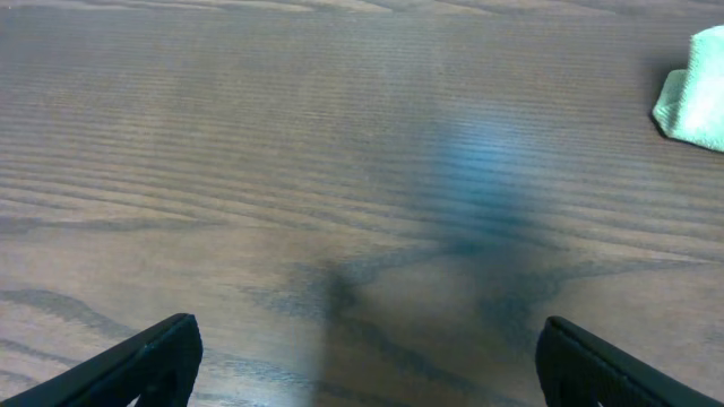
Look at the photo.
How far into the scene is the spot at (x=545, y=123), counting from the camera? About 22.2 cm
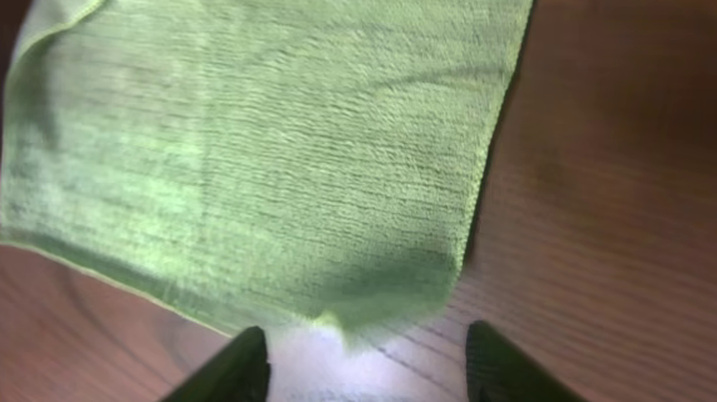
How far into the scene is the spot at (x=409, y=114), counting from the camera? About 17.6 cm
